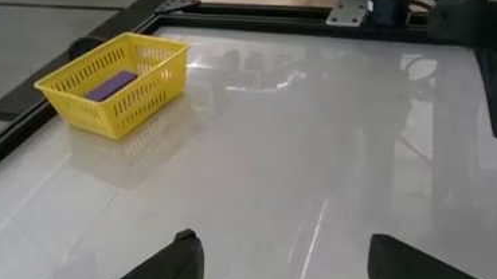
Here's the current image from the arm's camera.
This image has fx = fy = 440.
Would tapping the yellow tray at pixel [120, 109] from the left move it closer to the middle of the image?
Yes
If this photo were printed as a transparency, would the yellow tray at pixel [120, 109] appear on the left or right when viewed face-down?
Right
